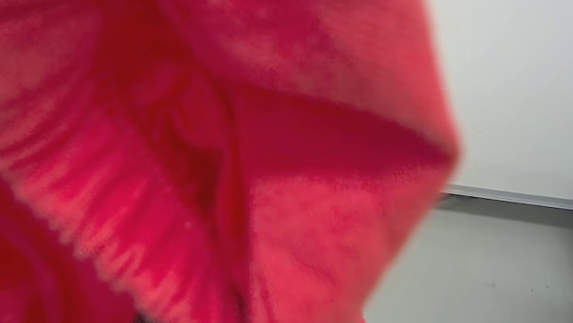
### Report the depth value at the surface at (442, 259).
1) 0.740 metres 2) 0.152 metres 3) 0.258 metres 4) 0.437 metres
1

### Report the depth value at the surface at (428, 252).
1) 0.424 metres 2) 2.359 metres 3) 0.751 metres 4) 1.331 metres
3

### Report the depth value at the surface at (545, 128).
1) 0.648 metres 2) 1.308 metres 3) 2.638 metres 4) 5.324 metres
1

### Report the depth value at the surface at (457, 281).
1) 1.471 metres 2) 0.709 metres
2

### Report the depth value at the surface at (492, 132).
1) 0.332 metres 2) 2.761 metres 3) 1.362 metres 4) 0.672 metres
4

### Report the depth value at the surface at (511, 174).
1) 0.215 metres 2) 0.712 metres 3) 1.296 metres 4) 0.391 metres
2

